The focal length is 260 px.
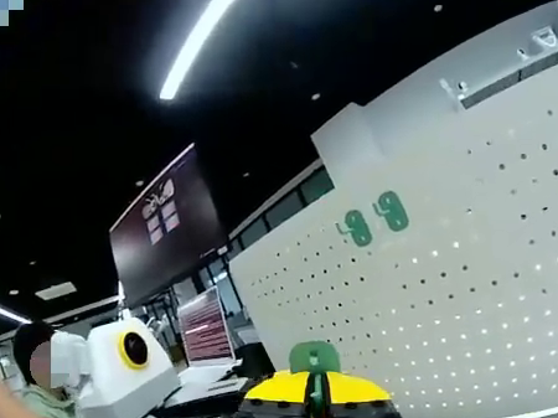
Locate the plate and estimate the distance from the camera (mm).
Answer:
[496,305], 182 mm

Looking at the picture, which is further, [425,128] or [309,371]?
[425,128]

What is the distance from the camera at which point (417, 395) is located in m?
0.247

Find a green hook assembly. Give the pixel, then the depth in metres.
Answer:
(313, 359), 0.112 metres

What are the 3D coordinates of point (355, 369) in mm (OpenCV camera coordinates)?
(109, 234, 322)

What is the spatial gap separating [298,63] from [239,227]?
355.9 cm

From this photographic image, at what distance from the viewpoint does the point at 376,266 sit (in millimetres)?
288

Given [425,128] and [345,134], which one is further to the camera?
[345,134]

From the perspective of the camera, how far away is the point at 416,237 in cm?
25.0

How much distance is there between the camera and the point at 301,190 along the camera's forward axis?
416.4 cm

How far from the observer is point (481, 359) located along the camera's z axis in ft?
0.618

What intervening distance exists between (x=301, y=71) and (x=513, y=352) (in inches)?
103.85

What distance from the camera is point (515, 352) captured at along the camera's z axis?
0.158 m

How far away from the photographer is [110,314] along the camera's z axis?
4.715 m

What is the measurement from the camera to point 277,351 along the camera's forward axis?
458mm

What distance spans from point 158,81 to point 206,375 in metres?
2.109

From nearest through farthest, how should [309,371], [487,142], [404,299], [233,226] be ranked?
[309,371], [487,142], [404,299], [233,226]

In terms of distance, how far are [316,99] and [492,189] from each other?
9.337 ft

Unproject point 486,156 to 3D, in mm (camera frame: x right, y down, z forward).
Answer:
(190, -59, 186)
